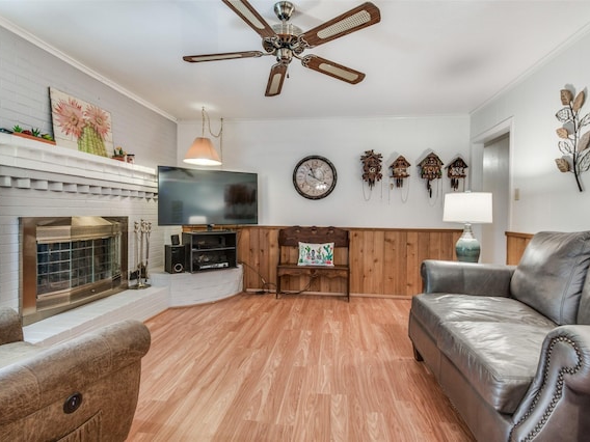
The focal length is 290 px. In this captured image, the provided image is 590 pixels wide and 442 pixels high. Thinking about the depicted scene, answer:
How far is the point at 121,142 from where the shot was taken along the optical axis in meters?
3.13

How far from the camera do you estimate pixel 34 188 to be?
220 centimetres

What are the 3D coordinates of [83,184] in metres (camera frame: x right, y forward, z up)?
(-1.88, 2.59, 0.33)

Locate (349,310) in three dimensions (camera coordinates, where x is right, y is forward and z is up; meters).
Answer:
(0.62, 3.24, -1.02)

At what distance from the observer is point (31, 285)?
2186 mm

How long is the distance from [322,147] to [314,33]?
2.32m

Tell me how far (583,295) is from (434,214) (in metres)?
2.35

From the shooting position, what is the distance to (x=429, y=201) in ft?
12.2

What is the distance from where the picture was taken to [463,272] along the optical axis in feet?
6.80

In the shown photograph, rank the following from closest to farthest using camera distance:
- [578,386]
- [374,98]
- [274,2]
1. [578,386]
2. [274,2]
3. [374,98]

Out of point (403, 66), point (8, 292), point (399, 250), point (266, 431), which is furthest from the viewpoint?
point (399, 250)

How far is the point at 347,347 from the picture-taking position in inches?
91.9

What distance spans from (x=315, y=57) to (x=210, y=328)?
2424 mm

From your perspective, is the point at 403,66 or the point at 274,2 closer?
the point at 274,2

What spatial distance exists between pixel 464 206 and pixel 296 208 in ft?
6.84

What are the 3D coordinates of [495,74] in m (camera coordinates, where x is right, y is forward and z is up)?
(1.83, 2.56, 1.33)

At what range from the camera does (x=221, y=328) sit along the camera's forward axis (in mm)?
2718

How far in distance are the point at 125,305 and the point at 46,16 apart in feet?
7.47

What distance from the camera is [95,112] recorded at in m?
2.76

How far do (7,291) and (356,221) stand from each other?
3.40 m

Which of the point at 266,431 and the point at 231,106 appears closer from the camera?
the point at 266,431

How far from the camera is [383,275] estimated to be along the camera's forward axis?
3.77 m

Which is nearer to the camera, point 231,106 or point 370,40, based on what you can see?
point 370,40
